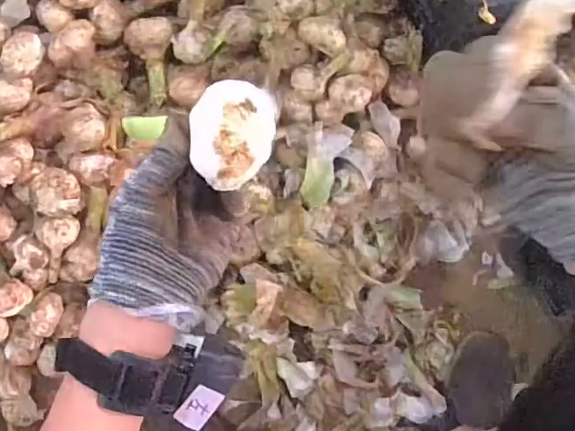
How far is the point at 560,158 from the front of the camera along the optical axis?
221 mm

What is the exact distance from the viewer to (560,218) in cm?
24.6

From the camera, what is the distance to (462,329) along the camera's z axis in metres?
0.709

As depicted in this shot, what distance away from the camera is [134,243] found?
0.292 metres

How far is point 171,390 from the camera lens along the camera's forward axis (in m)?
0.304
